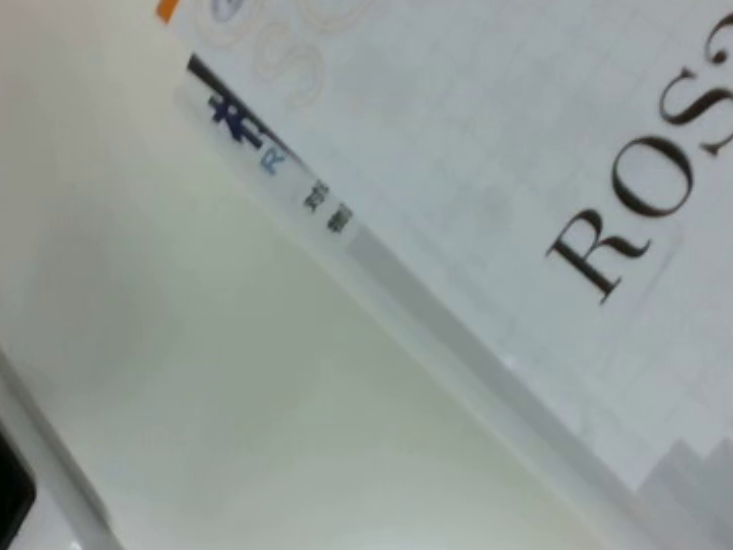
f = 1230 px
<question>Has the spot at pixel (5, 84) got more than 80 cm of space between it and the camera? Return a boolean.</question>
<answer>False</answer>
<question>From this vantage point, how far off is the spot at pixel (202, 463)? Reply in plain English.</question>
<answer>Close to 37.7 cm.</answer>
<question>Check whether the distance from the camera to the spot at pixel (15, 377) is below 20 cm. Return a boolean.</question>
<answer>False</answer>
<question>By how much does the camera's distance to the spot at pixel (72, 151) exceed its distance to the spot at pixel (479, 381)? Reply in plain English.</question>
<answer>by 16.7 cm</answer>
